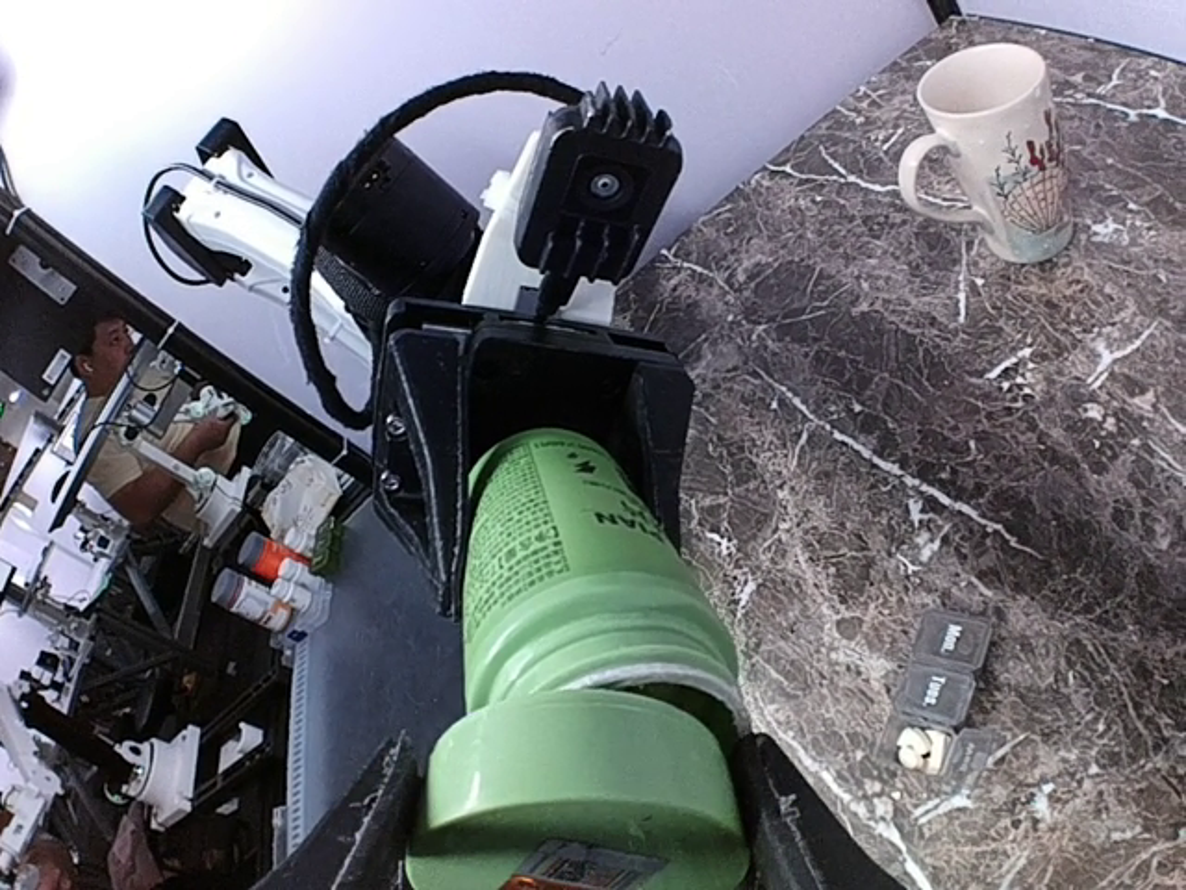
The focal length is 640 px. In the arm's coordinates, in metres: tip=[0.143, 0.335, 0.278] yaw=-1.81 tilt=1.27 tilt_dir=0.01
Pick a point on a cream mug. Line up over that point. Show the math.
Cream mug: at (990, 134)
Where the gripper would land: (577, 768)
Gap right in the image ≈ 0.204 m
Gap up in the image ≈ 0.313 m
Image right, in the arm's axes = (cos(yaw), sin(yaw)) = (cos(-1.81), sin(-1.81)) = (-0.237, -0.972)
Image up, in the arm's axes = (-sin(yaw), cos(yaw)) = (0.972, -0.237)
Move = gap right × image right + gap up × image up = 0.204 × (-0.237, -0.972) + 0.313 × (0.972, -0.237) = (0.256, -0.272) m
Goal = tip + move = (0.143, 0.335) + (0.256, -0.272) = (0.399, 0.063) m
Length of the move = √(0.256² + (-0.272)²) = 0.374 m
Lined up before moving (within 0.02 m)? 0.374 ≥ 0.02, so no
